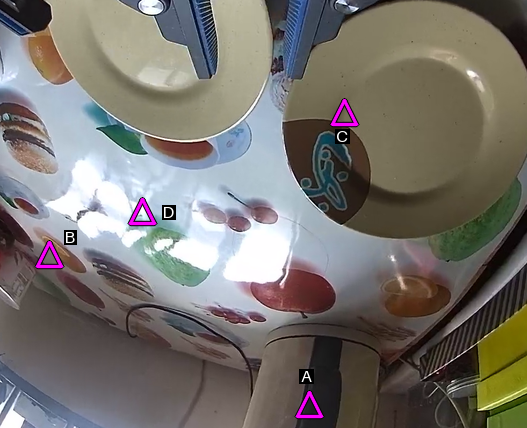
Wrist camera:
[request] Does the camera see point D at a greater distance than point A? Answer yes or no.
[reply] Yes.
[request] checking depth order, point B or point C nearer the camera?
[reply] point C
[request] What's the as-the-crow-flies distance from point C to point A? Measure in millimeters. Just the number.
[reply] 226
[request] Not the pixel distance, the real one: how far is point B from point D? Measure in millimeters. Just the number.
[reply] 275
